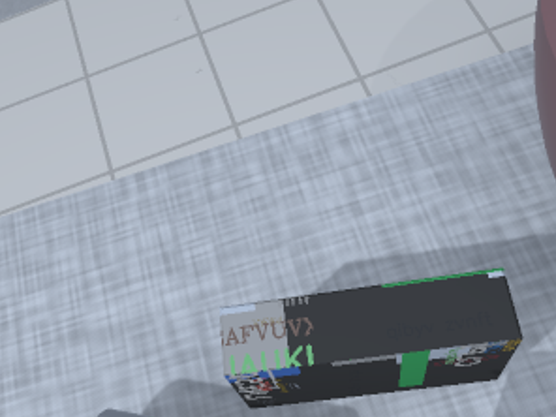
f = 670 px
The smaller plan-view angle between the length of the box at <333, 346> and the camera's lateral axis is 6°.
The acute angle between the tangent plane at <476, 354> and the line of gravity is 0°.
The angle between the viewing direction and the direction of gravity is 29°.
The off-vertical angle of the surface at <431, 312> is 90°.
